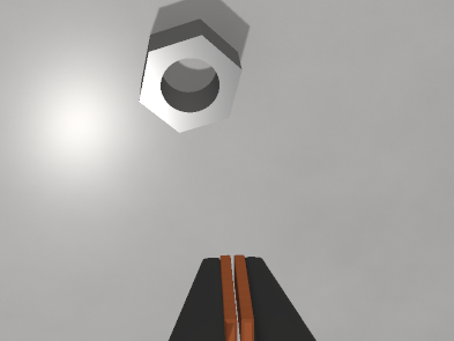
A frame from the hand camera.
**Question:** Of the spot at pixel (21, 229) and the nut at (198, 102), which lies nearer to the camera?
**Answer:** nut at (198, 102)

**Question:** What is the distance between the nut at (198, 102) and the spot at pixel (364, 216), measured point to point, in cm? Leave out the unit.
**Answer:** 11.1

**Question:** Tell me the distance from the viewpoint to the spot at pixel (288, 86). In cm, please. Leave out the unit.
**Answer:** 29.0

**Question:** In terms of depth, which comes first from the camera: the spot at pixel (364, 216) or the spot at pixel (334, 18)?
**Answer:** spot at pixel (334, 18)

